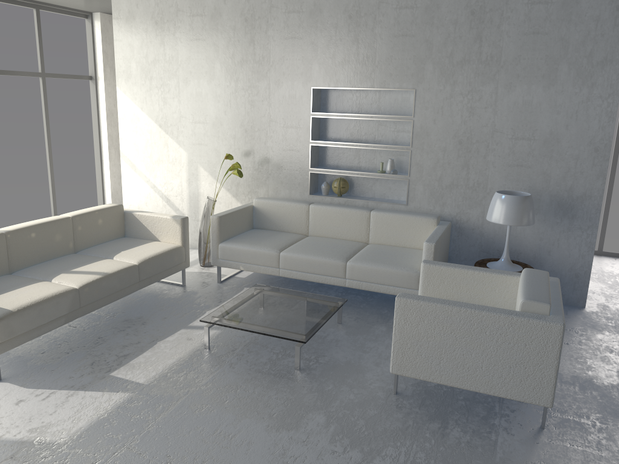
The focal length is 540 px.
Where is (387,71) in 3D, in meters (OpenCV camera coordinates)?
(0.65, -1.35, 4.51)

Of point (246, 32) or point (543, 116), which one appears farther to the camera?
point (246, 32)

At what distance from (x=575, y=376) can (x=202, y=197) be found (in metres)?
3.73

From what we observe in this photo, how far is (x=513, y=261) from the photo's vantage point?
4298 mm

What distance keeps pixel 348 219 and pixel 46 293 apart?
2.45 m

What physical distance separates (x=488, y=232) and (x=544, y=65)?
136 centimetres

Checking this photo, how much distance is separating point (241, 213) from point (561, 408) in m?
2.98

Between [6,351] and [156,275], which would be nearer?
[6,351]

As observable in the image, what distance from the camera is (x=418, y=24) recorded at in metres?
4.34

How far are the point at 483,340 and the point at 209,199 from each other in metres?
3.01

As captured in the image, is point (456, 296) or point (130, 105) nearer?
point (456, 296)

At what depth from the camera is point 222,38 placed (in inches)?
198

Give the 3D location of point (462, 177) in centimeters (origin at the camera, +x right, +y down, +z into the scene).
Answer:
(127, -46, 446)

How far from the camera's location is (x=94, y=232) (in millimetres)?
4289

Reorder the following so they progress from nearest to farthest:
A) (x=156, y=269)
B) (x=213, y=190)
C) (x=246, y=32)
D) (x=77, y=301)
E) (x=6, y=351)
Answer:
(x=6, y=351), (x=77, y=301), (x=156, y=269), (x=246, y=32), (x=213, y=190)

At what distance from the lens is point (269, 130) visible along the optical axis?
199 inches

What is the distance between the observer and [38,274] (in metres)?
3.60

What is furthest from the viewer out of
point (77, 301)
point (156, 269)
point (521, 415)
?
point (156, 269)

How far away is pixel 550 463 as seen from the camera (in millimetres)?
2423

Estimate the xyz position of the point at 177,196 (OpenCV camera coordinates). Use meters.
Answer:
(-1.38, -0.38, 5.61)

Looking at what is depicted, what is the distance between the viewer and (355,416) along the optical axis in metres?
2.74

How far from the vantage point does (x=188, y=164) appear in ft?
17.9

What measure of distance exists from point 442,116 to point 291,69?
4.65 ft
